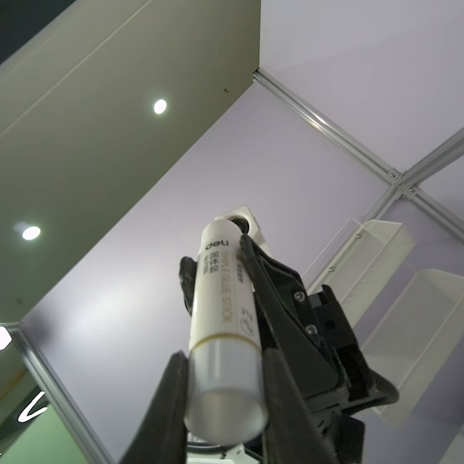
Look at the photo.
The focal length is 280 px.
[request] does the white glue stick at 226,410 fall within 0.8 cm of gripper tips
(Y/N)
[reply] N
